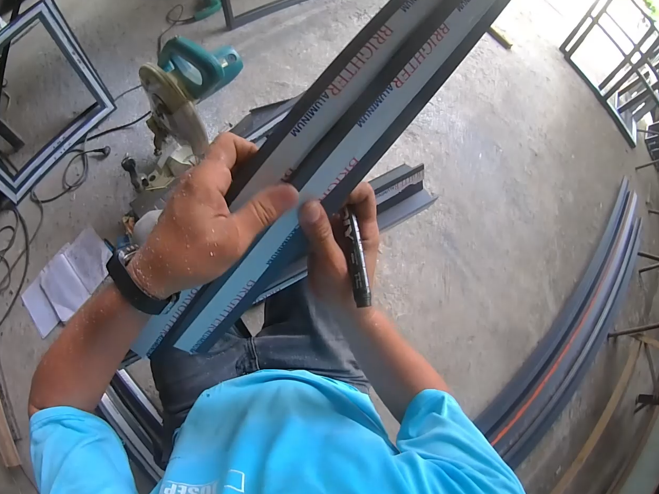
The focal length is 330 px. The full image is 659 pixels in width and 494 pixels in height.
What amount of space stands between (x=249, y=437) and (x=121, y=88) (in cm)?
132.6

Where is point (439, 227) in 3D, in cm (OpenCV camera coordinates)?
(37.1, -6.4, 104.0)

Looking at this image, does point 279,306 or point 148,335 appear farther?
point 279,306

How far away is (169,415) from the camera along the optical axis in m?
0.43

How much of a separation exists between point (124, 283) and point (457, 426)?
36.1 cm

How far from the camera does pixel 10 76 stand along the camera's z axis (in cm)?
90.3

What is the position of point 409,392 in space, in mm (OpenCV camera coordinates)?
(104, 173, 359)

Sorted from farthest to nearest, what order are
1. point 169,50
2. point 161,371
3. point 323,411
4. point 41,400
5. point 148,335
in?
1. point 169,50
2. point 161,371
3. point 323,411
4. point 148,335
5. point 41,400

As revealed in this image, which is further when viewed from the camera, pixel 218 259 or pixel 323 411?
pixel 323 411

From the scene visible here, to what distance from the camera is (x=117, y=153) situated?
92.1 centimetres

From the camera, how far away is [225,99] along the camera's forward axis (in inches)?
42.09

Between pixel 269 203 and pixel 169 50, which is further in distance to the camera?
pixel 169 50

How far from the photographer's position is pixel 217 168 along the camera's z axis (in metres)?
0.23

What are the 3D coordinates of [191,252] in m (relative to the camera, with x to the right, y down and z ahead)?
(-0.096, 0.004, 0.214)

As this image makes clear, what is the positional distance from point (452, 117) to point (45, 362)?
142.5cm

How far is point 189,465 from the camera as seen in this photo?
0.24 m

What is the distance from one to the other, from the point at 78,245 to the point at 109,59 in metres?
0.95

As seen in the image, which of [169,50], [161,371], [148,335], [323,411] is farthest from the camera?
[169,50]

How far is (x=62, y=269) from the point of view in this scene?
2.461 ft

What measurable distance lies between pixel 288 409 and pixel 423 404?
0.17m

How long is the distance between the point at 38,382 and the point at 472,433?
0.45 meters

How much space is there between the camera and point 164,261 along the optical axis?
0.21m

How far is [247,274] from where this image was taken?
0.971 ft
